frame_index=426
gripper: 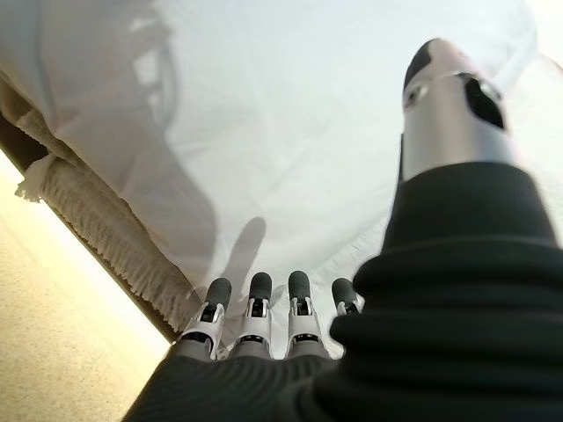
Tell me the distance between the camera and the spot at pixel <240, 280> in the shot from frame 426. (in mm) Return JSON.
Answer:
{"estimate_mm": 223}
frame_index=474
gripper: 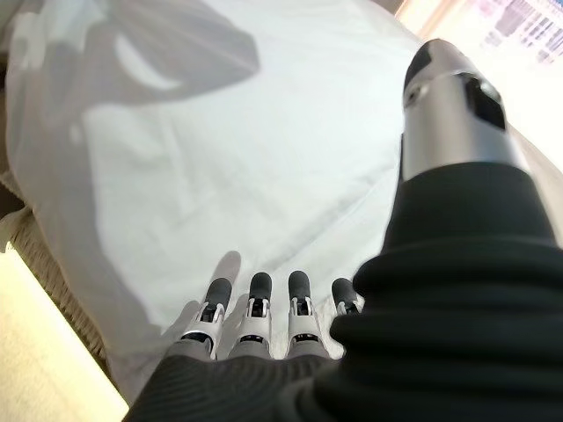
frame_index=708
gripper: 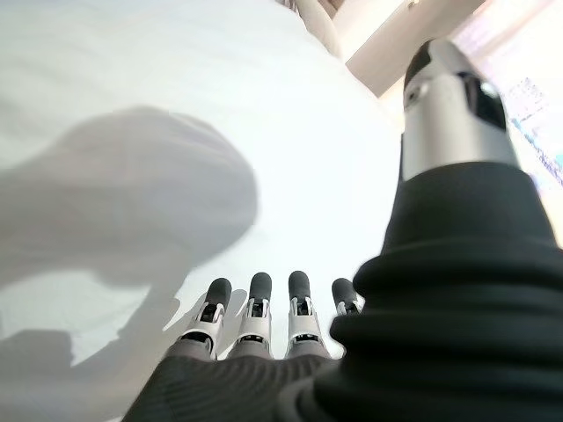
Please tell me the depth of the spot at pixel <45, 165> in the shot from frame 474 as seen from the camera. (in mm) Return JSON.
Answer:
{"estimate_mm": 218}
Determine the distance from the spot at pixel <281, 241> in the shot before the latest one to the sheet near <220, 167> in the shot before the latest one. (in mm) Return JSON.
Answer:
{"estimate_mm": 79}
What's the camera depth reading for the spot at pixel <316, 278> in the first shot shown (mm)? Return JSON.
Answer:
{"estimate_mm": 228}
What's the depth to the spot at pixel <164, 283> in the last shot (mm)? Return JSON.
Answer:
{"estimate_mm": 166}
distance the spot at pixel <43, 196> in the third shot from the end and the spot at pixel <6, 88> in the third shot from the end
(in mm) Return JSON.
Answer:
{"estimate_mm": 114}
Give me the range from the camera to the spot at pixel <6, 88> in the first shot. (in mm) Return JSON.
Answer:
{"estimate_mm": 226}
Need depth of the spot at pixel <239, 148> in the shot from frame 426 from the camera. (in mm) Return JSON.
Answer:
{"estimate_mm": 212}
